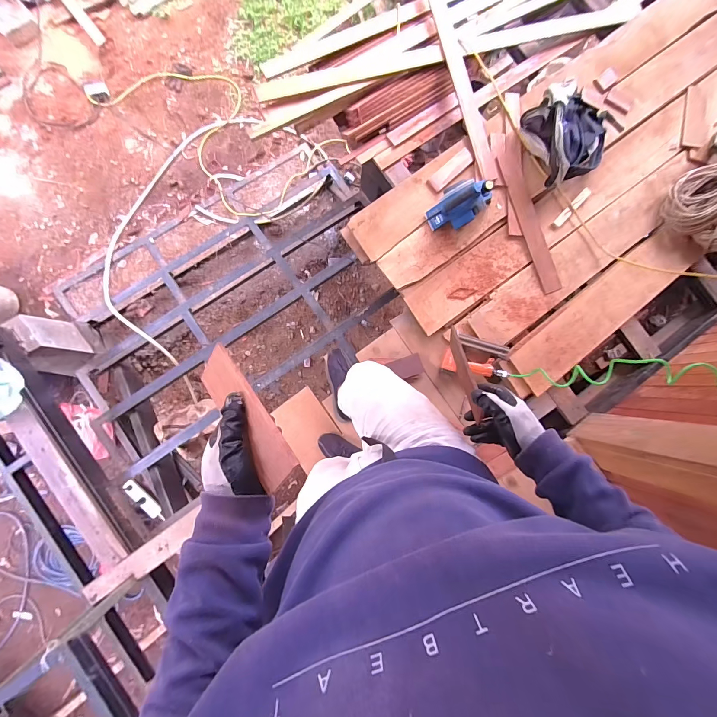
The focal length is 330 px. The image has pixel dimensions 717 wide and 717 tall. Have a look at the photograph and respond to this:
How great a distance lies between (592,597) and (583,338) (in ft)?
4.404

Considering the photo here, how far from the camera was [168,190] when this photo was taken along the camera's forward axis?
1.940m

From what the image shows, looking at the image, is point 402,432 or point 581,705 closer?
point 581,705

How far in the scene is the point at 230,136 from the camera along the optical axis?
2001mm

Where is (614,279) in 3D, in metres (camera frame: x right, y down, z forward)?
(1.043, -0.321, 1.342)

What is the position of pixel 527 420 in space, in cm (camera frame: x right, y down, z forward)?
(24.0, 8.8, 46.7)

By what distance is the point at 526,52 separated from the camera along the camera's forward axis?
1434mm

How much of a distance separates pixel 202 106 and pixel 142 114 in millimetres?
348

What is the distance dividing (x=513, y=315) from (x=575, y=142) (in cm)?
69.5

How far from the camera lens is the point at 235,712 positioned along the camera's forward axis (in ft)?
0.589

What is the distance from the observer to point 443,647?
0.573 ft

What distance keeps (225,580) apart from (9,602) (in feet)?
7.621

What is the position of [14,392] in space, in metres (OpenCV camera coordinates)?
(-1.217, 0.120, 1.167)

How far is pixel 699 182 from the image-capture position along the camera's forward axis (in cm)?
133.4

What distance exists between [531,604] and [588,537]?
60 mm

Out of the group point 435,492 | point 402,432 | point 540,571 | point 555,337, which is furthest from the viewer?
point 555,337

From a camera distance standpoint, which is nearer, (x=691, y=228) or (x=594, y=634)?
(x=594, y=634)

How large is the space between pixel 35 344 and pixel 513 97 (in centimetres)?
223.9

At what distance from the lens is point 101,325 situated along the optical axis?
1.818 meters

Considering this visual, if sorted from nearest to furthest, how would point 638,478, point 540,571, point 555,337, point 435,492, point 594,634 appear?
point 594,634, point 540,571, point 435,492, point 638,478, point 555,337

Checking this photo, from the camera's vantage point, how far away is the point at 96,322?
180.5 centimetres

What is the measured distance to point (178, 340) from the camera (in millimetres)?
1850
